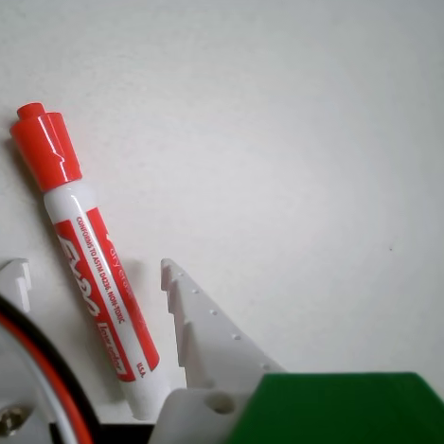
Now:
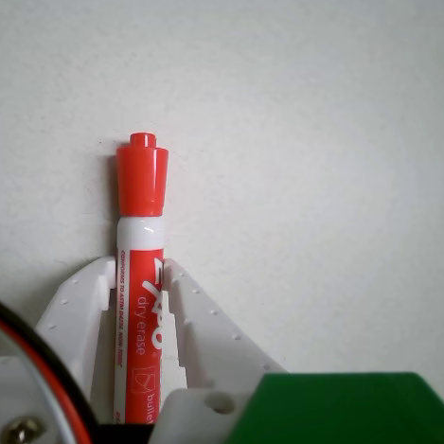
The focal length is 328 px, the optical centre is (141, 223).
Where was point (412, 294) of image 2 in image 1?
[316, 309]
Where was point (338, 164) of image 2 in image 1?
[246, 189]
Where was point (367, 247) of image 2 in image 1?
[274, 265]
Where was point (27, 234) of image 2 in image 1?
out of view
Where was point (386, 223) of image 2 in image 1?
[290, 244]
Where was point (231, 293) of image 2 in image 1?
[148, 305]
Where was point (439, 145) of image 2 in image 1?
[338, 176]
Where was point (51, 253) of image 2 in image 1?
out of view
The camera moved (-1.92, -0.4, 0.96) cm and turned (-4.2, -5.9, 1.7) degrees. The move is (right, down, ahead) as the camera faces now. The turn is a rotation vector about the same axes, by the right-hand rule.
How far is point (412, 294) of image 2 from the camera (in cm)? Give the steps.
Match in image 1: (316, 309)
Lens distortion: small
Corrected for the turn = (316, 309) rotated by (4.2, 5.9, -1.7) degrees = (361, 282)
Disparity in x = 361 - 412 = -51 px
Pixels from centre = 361 - 141 = 220 px
Depth = (focal length * move right - pixels from centre * move ahead) / disparity = (328 * (-1.92) - 220 * 0.96) / (-51) = (-629.76 - 211.2) / (-51) = -840.96 / (-51) = 16.5 cm
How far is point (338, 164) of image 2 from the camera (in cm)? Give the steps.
Match in image 1: (246, 189)
Lens distortion: small
Corrected for the turn = (246, 189) rotated by (4.2, 5.9, -1.7) degrees = (285, 159)
Disparity in x = 285 - 338 = -53 px
Pixels from centre = 285 - 141 = 144 px
Depth = (focal length * move right - pixels from centre * move ahead) / disparity = (328 * (-1.92) - 144 * 0.96) / (-53) = (-629.76 - 138.24) / (-53) = -768 / (-53) = 14.5 cm
